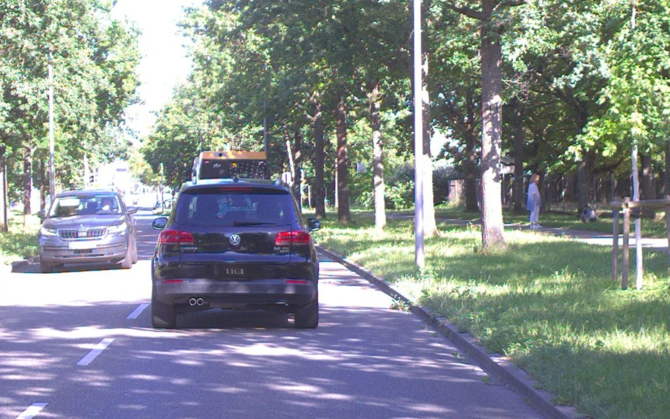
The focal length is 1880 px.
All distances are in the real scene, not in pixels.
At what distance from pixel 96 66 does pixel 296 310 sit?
45.0m

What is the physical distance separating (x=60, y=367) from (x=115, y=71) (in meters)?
48.7

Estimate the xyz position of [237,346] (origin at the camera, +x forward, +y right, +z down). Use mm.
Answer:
(18340, -958, 1333)

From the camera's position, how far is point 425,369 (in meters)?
16.3

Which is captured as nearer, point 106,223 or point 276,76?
point 106,223

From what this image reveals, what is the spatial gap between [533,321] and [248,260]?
9.86 ft

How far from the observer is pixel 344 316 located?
22903mm

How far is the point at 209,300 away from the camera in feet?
64.0

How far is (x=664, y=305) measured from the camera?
68.2 feet

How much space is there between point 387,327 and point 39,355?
4970mm

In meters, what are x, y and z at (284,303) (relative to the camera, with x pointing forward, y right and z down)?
(19.54, -0.52, 0.97)

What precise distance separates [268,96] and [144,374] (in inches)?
2517

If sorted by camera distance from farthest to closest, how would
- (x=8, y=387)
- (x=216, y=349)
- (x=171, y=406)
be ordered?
(x=216, y=349)
(x=8, y=387)
(x=171, y=406)

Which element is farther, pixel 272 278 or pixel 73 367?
pixel 272 278

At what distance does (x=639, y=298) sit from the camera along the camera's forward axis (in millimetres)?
22028

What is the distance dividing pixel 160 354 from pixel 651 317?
16.6 feet

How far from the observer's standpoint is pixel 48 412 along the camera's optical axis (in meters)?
12.9

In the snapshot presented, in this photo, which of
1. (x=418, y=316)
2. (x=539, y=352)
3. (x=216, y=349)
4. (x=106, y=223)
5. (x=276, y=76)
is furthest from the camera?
(x=276, y=76)

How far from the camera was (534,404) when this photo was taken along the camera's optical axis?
13762mm

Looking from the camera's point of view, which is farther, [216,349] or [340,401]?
[216,349]

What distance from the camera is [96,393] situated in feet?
46.6

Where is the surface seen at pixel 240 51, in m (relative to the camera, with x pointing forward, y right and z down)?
(70.28, -3.52, -5.86)

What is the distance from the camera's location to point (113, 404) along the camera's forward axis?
13.3 meters
